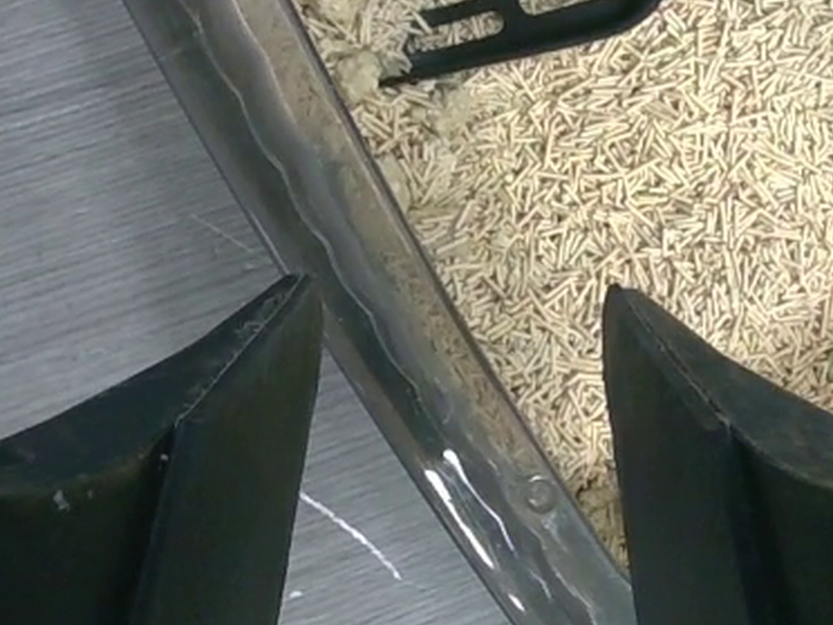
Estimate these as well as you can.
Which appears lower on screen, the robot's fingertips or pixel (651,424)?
Pixel (651,424)
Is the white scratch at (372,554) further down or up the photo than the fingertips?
Down
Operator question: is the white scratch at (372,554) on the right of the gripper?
No
